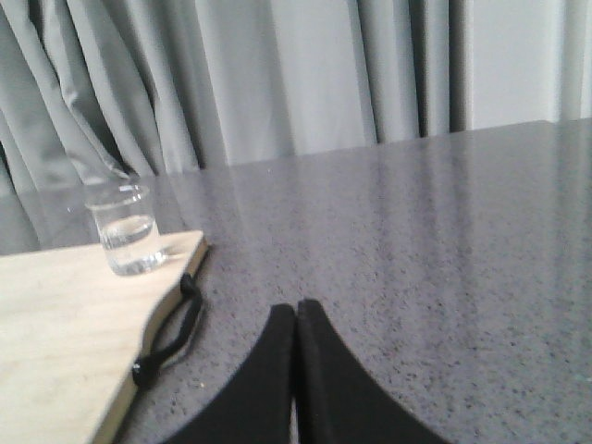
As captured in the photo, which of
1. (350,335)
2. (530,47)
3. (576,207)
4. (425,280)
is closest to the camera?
(350,335)

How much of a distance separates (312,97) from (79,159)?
400 mm

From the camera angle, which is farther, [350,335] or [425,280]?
[425,280]

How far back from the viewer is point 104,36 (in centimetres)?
67.6

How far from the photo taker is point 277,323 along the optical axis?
10.0cm

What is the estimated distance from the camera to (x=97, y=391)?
236mm

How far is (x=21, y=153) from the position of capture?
75.1 centimetres

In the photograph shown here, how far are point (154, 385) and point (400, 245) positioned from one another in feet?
0.71

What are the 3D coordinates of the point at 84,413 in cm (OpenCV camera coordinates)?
(-10.5, 9.8, 22.3)

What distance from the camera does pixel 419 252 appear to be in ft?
1.19

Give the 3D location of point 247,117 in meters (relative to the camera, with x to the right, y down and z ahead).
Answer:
(-0.083, -0.151, 0.720)

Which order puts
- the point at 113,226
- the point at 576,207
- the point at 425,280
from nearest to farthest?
the point at 425,280, the point at 113,226, the point at 576,207

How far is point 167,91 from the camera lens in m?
0.70

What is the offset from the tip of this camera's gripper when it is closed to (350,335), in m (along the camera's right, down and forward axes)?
(0.030, 0.043, 0.160)

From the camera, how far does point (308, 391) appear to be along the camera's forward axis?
8.0cm

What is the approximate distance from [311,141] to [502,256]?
1.479ft

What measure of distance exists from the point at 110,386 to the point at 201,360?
5.4 centimetres

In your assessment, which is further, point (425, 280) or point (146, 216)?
point (146, 216)

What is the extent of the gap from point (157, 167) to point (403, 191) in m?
0.45

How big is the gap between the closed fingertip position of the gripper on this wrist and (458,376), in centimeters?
14.8

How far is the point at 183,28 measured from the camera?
2.259ft

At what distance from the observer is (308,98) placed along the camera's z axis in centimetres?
71.7

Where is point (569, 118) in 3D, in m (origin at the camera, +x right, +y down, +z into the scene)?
(0.404, -0.139, 0.685)

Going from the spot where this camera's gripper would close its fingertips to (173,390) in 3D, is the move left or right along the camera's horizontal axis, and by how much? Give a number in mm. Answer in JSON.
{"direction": "left", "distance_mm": 71}

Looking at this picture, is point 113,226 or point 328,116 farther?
point 328,116

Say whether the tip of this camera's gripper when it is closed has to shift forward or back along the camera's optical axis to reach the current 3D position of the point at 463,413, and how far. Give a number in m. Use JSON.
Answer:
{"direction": "forward", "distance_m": 0.092}
